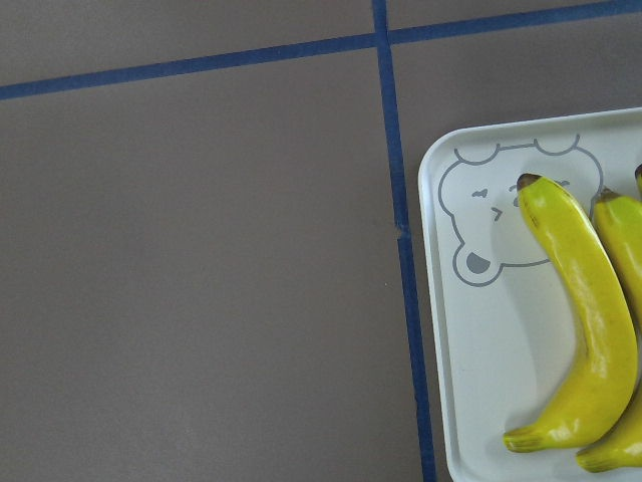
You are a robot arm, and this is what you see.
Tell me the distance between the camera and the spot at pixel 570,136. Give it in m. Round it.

0.33 m

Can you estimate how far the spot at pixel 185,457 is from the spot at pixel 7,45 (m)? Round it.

0.33 m

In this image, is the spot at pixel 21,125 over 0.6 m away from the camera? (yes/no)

no

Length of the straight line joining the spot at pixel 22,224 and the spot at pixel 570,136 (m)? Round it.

0.40 m

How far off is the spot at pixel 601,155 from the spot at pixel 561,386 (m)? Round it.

0.17 m

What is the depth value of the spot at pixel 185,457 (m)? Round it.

0.36 m

